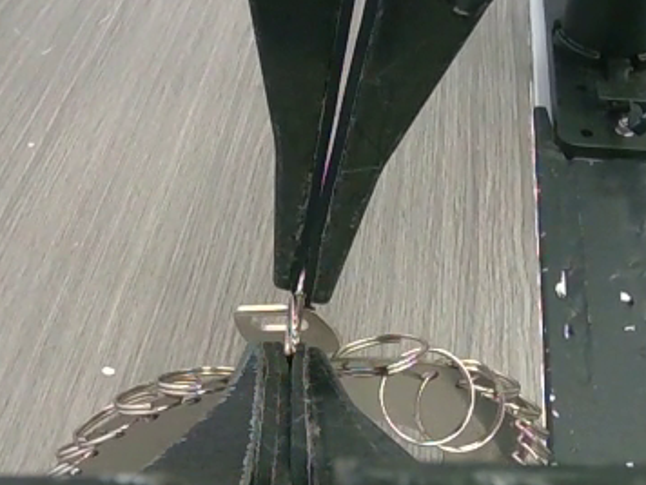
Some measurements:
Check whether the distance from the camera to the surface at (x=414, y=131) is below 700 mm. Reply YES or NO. YES
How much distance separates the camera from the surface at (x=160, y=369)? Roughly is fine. 31 cm
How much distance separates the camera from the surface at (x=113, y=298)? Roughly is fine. 34 cm
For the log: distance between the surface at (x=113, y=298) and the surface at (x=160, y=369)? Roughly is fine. 5 cm
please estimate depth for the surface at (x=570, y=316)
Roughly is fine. 32 cm
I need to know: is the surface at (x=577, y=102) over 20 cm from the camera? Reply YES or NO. YES
